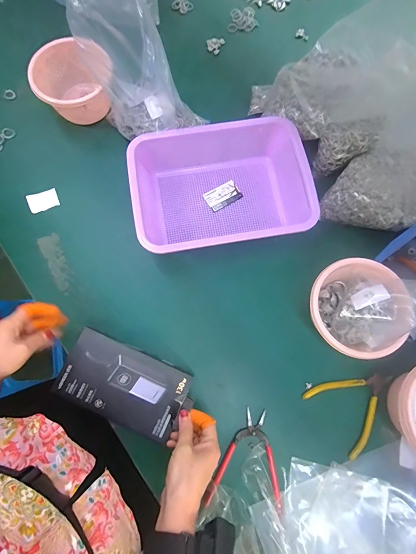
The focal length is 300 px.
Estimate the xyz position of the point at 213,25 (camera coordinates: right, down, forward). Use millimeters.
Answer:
(14, -578, 690)

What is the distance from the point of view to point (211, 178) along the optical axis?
1.959ft

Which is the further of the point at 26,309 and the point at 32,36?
the point at 32,36

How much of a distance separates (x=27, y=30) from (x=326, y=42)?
68.5 centimetres

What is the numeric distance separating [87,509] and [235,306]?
427mm

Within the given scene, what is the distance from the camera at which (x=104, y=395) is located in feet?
1.40

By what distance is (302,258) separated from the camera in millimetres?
625

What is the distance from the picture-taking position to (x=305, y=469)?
0.48 m

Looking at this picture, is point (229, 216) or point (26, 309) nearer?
point (26, 309)

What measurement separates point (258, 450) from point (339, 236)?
0.41 m

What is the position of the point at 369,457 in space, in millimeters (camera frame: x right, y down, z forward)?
(259, 290, 483)

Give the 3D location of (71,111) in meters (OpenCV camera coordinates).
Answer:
(-0.250, -0.303, 0.550)

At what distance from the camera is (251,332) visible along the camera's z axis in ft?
2.10

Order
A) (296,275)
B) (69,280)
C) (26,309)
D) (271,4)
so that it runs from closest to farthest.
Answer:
(26,309)
(69,280)
(296,275)
(271,4)

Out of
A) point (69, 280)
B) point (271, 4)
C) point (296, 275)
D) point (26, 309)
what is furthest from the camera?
point (271, 4)

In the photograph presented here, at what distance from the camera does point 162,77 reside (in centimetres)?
44.3

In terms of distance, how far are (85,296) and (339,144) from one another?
53.5cm

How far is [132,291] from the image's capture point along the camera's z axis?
598 mm

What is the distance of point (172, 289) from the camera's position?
627 millimetres

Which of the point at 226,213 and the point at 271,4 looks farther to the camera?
the point at 271,4

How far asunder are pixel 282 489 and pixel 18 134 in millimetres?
813

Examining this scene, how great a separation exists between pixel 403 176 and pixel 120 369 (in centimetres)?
57.7

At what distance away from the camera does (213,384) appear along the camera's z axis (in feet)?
2.01
